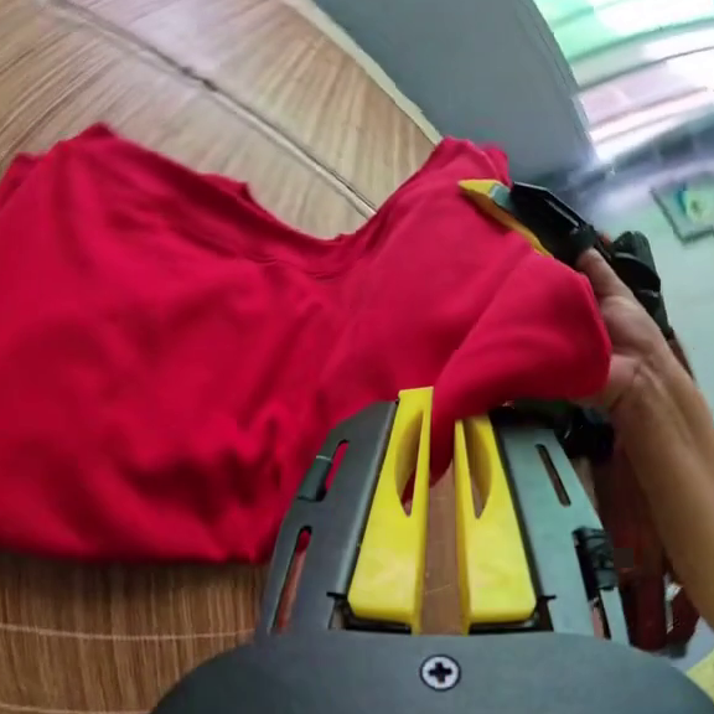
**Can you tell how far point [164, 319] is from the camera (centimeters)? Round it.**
Its depth is about 27 centimeters.

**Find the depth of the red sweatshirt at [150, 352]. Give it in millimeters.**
Approximately 261 millimeters.

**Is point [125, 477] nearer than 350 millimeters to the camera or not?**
yes

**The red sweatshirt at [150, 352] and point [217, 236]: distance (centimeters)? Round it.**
Roughly 14 centimeters.

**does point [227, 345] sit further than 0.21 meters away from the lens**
yes

